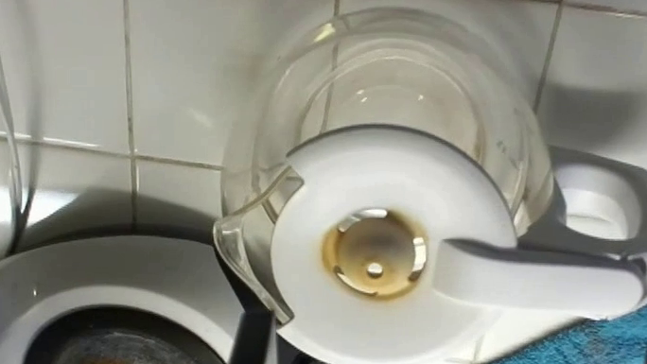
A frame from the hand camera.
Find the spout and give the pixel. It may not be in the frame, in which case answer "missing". (253, 258)
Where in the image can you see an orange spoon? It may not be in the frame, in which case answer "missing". missing
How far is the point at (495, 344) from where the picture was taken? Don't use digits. forty-four centimetres
